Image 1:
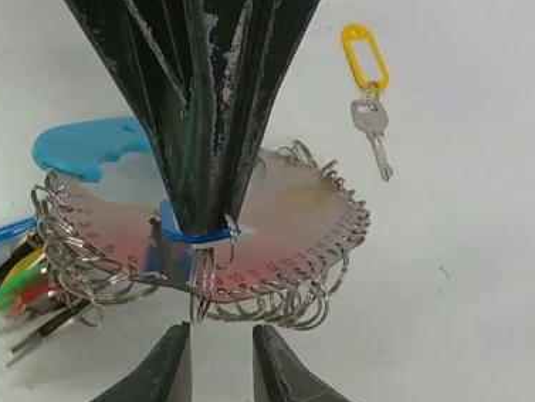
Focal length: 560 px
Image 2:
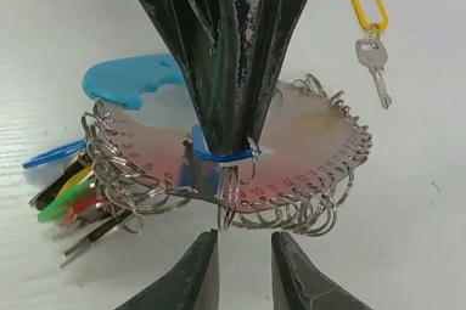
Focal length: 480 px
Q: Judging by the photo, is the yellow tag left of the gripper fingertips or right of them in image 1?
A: Right
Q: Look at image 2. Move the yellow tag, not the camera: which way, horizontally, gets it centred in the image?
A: Left
